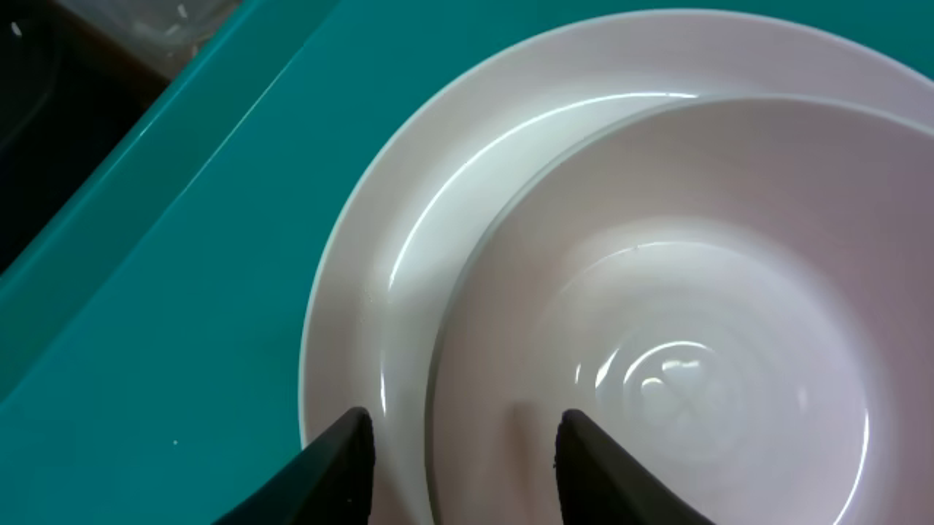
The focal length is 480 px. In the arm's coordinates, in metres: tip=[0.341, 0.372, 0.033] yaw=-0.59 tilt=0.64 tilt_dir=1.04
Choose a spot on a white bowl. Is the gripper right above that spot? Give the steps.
White bowl: at (695, 292)
Going straight down, the gripper lands at: (467, 419)
Gap right in the picture ≈ 0.062 m
Gap up in the picture ≈ 0.033 m
Picture right, in the arm's axes = (cos(yaw), sin(yaw)) = (cos(-0.59), sin(-0.59)) = (0.831, -0.556)
Picture up, in the arm's axes = (-sin(yaw), cos(yaw)) = (0.556, 0.831)
Move = gap right × picture right + gap up × picture up = 0.062 × (0.831, -0.556) + 0.033 × (0.556, 0.831) = (0.070, -0.007) m
Target = tip + move = (0.341, 0.372) + (0.070, -0.007) = (0.411, 0.365) m
Length of the move = √(0.070² + (-0.007)²) = 0.070 m
Lined up (within 0.02 m)? 0.070 ≥ 0.02, so no
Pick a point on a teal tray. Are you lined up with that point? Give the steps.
Teal tray: at (153, 290)
Going straight down, the gripper lands at: (467, 419)
Gap right in the picture ≈ -0.097 m
Gap up in the picture ≈ 0.035 m
Picture right, in the arm's axes = (cos(yaw), sin(yaw)) = (cos(-0.59), sin(-0.59)) = (0.831, -0.556)
Picture up, in the arm's axes = (-sin(yaw), cos(yaw)) = (0.556, 0.831)
Move = gap right × picture right + gap up × picture up = -0.097 × (0.831, -0.556) + 0.035 × (0.556, 0.831) = (-0.061, 0.083) m
Target = tip + move = (0.341, 0.372) + (-0.061, 0.083) = (0.280, 0.455) m
Length of the move = √((-0.061)² + 0.083²) = 0.103 m
Lined up (within 0.02 m)? 0.103 ≥ 0.02, so no
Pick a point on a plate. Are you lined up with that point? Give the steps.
Plate: at (618, 64)
Going straight down, the gripper lands at: (467, 419)
Gap right in the picture ≈ 0.042 m
Gap up in the picture ≈ 0.095 m
Picture right, in the arm's axes = (cos(yaw), sin(yaw)) = (cos(-0.59), sin(-0.59)) = (0.831, -0.556)
Picture up, in the arm's axes = (-sin(yaw), cos(yaw)) = (0.556, 0.831)
Move = gap right × picture right + gap up × picture up = 0.042 × (0.831, -0.556) + 0.095 × (0.556, 0.831) = (0.088, 0.056) m
Target = tip + move = (0.341, 0.372) + (0.088, 0.056) = (0.429, 0.428) m
Length of the move = √(0.088² + 0.056²) = 0.104 m
Lined up (within 0.02 m)? 0.104 ≥ 0.02, so no
